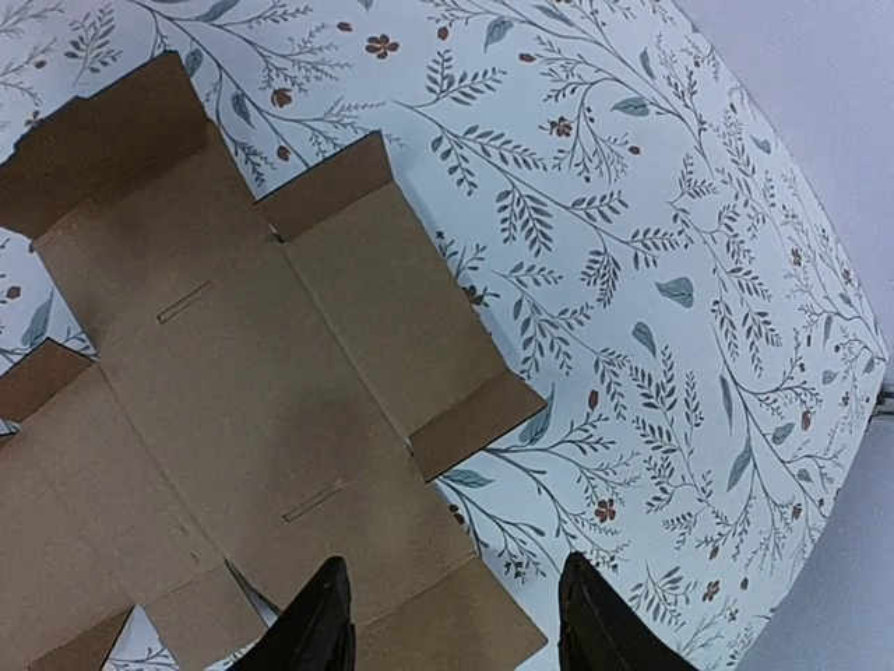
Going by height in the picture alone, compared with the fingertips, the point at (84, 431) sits higher.
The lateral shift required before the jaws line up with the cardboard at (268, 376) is 8 cm to the left.
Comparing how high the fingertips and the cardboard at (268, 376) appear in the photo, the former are lower.
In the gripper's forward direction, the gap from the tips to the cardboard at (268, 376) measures 11 cm.
